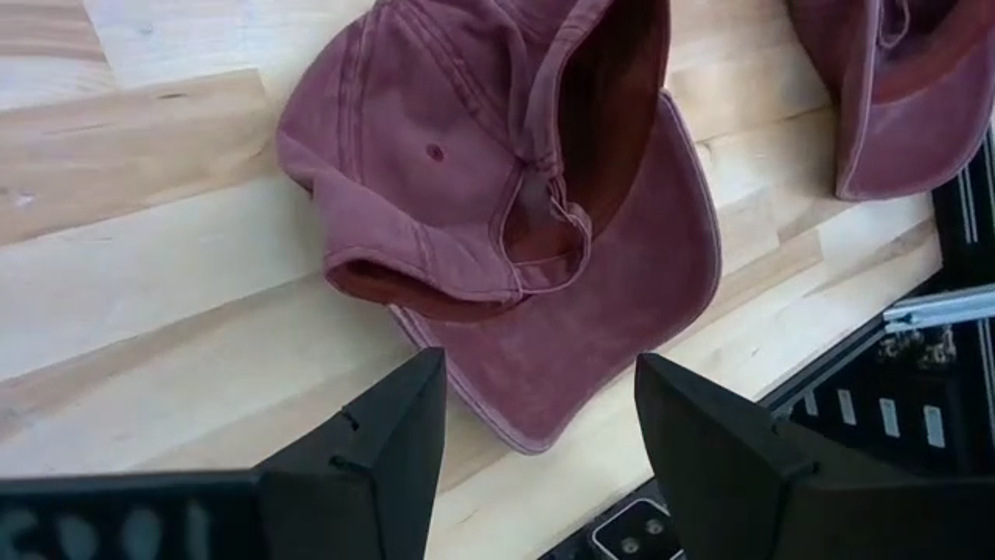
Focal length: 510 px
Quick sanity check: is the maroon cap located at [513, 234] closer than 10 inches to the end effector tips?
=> yes
